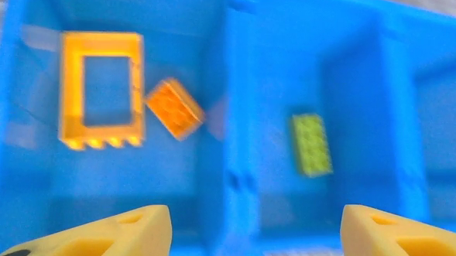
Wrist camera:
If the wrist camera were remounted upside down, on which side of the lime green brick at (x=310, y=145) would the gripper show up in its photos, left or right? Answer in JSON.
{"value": "right"}
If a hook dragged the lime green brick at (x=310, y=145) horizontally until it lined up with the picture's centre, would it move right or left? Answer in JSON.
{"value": "left"}
